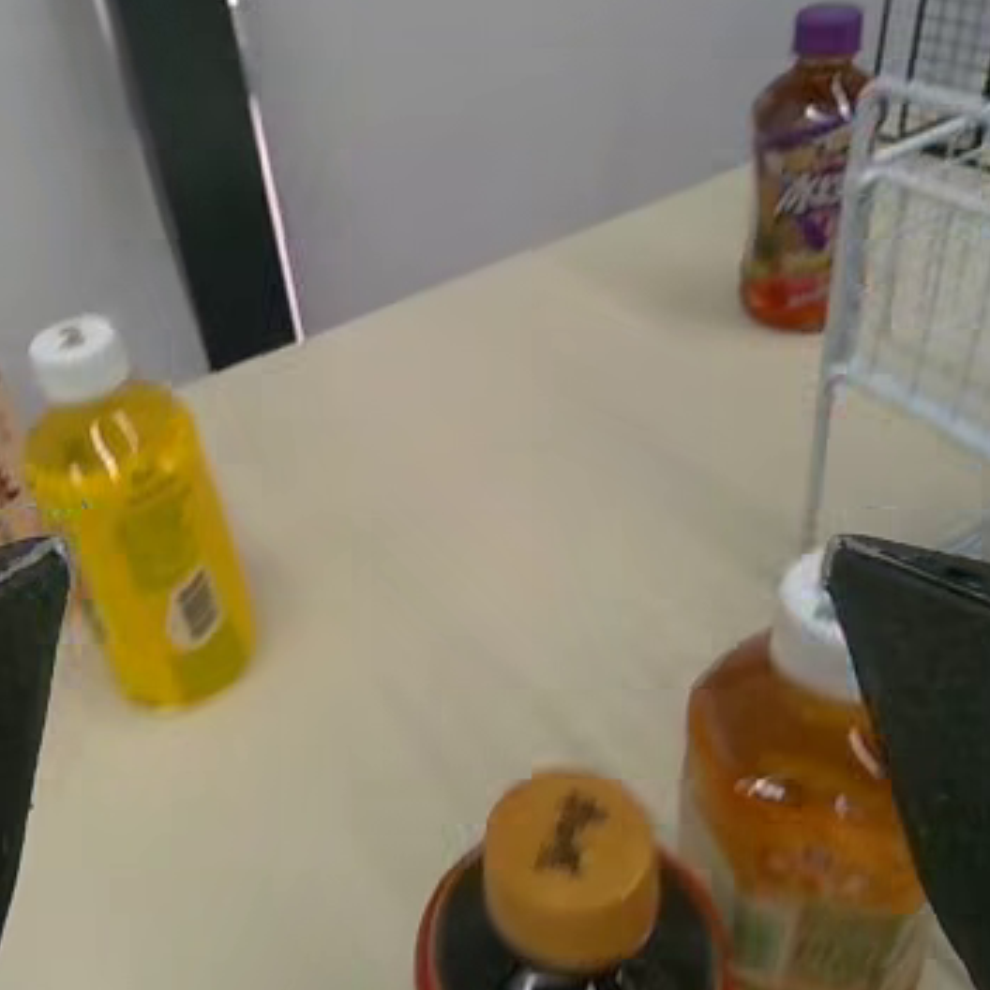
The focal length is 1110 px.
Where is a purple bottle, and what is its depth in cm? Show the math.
Location: (802, 172)
Opposite edges: (767, 328), (828, 4)
Apparent size = √((828 - 767)² + (328 - 4)²) = 330 px
Actual size ≈ 15.7 cm
Depth = focal length · actual size / apparent size = 1110 · 15.7 / 330 = 52.8 cm
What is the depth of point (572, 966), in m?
0.194
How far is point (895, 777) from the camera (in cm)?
9.2
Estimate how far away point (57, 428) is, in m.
0.371
